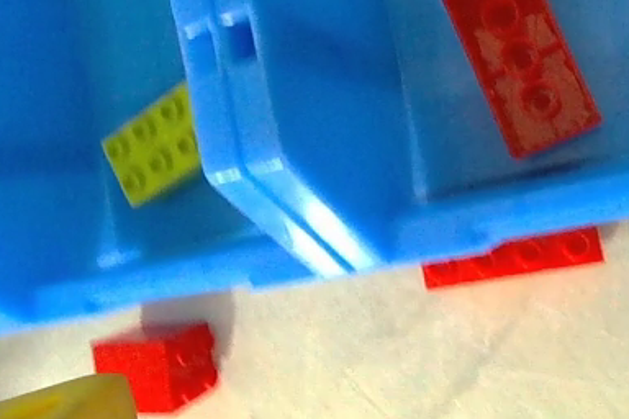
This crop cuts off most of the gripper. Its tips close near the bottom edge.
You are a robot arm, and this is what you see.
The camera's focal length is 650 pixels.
[request] With depth held fixed, what translation aligns the gripper with the red lego located at (521, 58)?
[reply] 1.9 inches to the right, 0.3 inches up.
[request] What's the distance from the claw tips to the red two-by-four brick located at (565, 249)?
[reply] 5.4 inches.
[request] By how much should the gripper move forward to bring its tips level with the red lego located at (521, 58)?
[reply] 5.8 inches.
